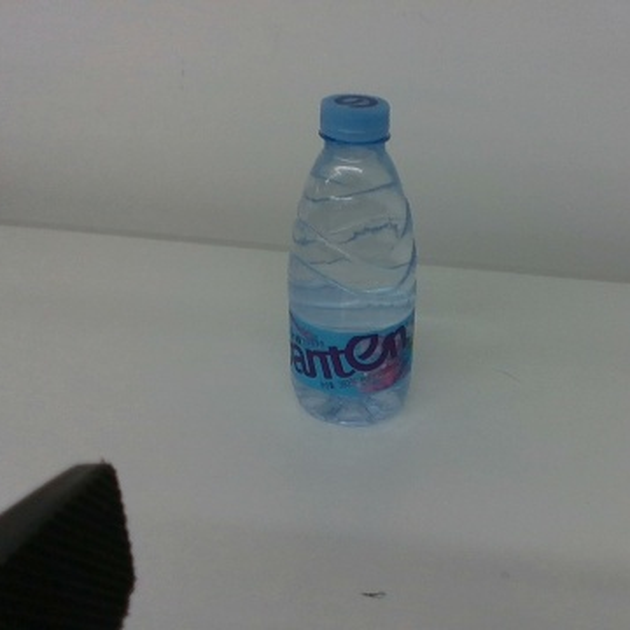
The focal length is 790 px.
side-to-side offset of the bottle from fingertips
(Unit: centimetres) left 3.2cm
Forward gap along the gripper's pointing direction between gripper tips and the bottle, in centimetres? 24.4cm
